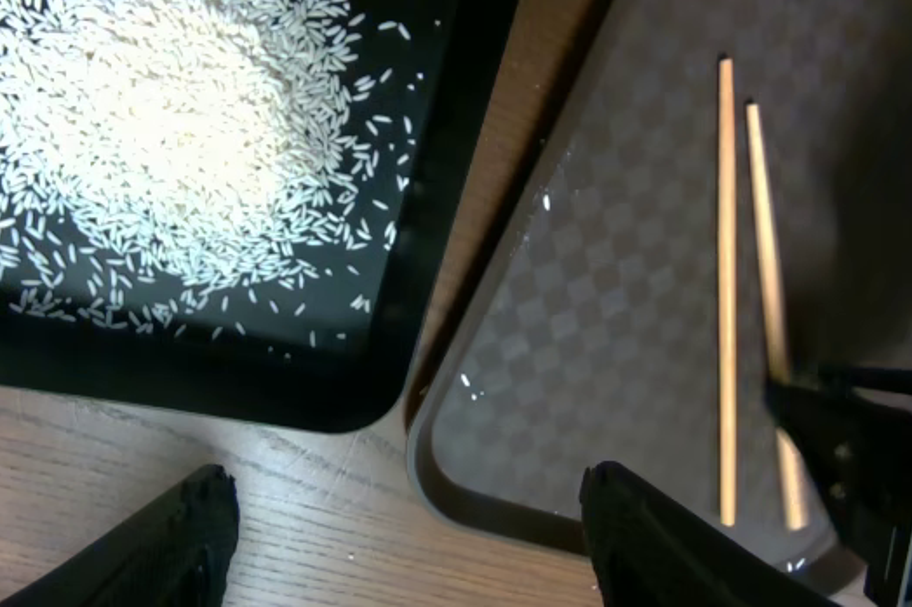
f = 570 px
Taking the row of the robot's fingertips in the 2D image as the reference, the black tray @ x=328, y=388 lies above it.
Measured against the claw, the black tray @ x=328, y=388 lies left.
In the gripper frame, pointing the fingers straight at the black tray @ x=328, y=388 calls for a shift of 3.1 centimetres to the left and 6.6 centimetres down.
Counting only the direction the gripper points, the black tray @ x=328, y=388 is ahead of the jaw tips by 12.3 centimetres.
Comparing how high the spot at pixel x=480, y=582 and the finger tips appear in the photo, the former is lower.
